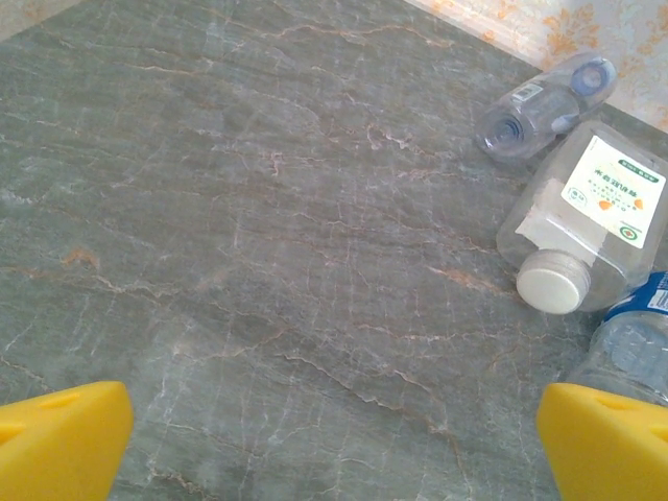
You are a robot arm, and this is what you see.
Prompt: I'd like to know which is nearer the camera: the white-cap bottle @ (585, 224) or the blue-cap bottle @ (543, 104).
Options: the white-cap bottle | the blue-cap bottle
Response: the white-cap bottle

Prompt: Taking 40 centimeters as the threshold, is pixel (89, 269) beyond it from the camera?
Options: No | Yes
Response: No

Prompt: Depth to pixel (346, 88), please.
Options: 36.0 centimeters | 17.0 centimeters | 76.5 centimeters
Response: 36.0 centimeters

Prompt: Can you see whether pixel (641, 454) or pixel (375, 198) is farther from the camera?
Options: pixel (375, 198) | pixel (641, 454)
Response: pixel (375, 198)

Prompt: Say the depth of pixel (88, 295).
Options: 22.4 centimeters | 14.3 centimeters
Response: 22.4 centimeters

Prompt: Of pixel (67, 346) and pixel (69, 437), which lies nearer to the camera?
Options: pixel (67, 346) | pixel (69, 437)
Response: pixel (69, 437)

Prompt: Please estimate how far the white-cap bottle @ (585, 224) lies from the blue-cap bottle @ (543, 104).
Options: 21.6 centimeters | 11.5 centimeters
Response: 11.5 centimeters

